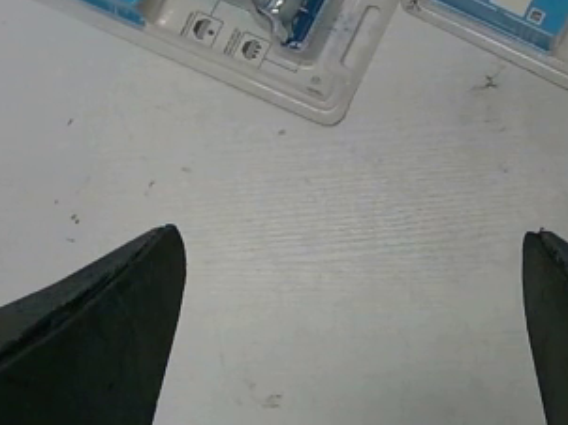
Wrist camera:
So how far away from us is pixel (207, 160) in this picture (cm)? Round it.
38 cm
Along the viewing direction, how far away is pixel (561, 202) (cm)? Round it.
34 cm
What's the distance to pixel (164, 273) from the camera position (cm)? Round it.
14 cm
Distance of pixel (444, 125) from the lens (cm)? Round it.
36 cm
